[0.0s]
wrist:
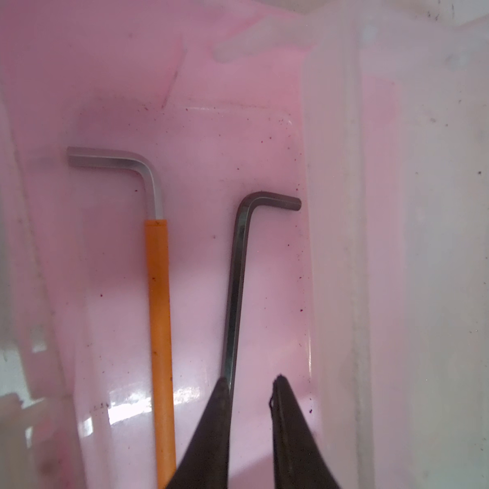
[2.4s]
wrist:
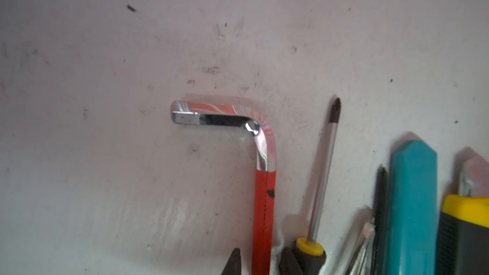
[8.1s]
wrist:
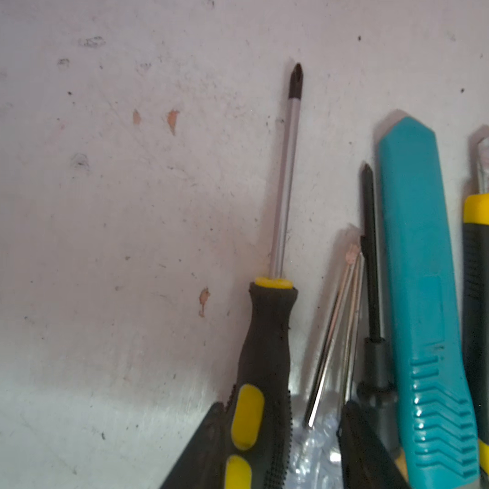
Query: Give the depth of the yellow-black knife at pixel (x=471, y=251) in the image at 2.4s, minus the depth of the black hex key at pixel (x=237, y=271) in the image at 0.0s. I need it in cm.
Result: -6.5 centimetres
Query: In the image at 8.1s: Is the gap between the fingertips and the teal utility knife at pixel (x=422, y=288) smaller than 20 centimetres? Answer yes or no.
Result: yes
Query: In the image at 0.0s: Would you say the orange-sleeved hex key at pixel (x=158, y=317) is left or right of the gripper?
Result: left
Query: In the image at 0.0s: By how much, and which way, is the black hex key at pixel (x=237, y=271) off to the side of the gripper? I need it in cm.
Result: left by 0.5 centimetres
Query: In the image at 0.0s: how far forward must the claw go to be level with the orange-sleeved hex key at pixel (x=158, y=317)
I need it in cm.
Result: around 5.1 centimetres
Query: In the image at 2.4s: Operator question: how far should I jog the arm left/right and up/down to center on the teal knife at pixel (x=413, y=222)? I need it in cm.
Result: right by 8.7 centimetres and up by 1.2 centimetres
